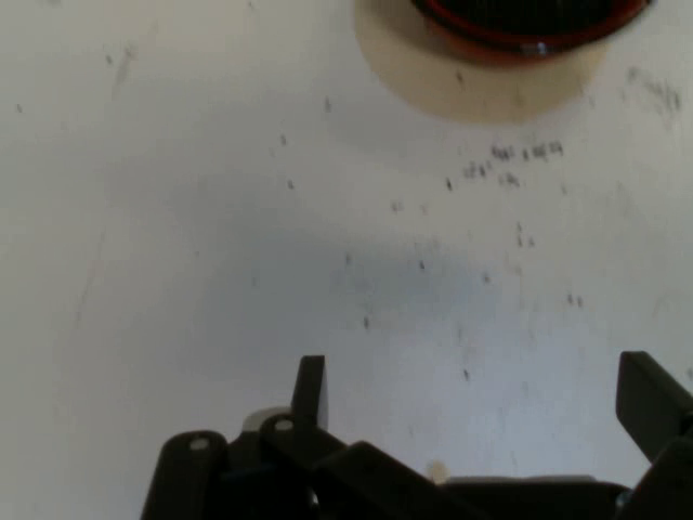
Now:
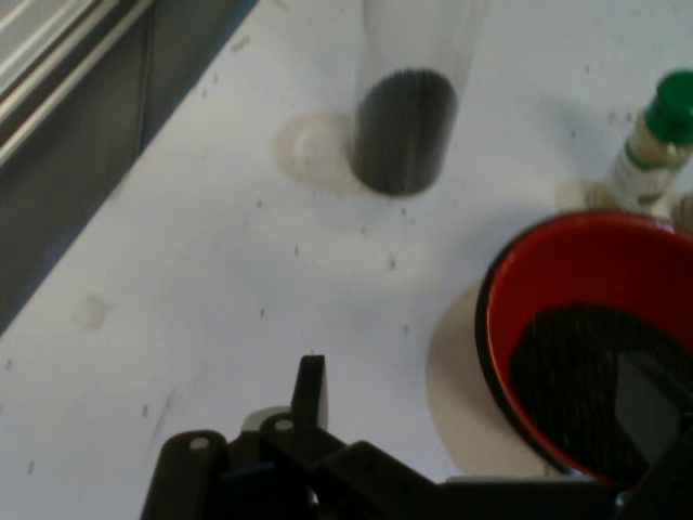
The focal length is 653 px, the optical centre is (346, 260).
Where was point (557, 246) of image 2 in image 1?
out of view
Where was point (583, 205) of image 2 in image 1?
out of view
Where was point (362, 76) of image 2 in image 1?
out of view
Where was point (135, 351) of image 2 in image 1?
[96, 22]
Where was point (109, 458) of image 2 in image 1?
[85, 101]
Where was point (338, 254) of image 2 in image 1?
out of view
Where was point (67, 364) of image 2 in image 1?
[39, 36]
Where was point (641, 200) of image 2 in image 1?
out of view
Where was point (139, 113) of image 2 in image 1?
out of view
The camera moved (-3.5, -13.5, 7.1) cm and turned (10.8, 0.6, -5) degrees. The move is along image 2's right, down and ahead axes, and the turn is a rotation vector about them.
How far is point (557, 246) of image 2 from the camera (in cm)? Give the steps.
Match in image 1: out of view, so can't triangulate
Depth by eye ~ 36.0 cm
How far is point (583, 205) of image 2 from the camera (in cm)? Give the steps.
Match in image 1: out of view, so can't triangulate
Depth by eye ~ 43.3 cm
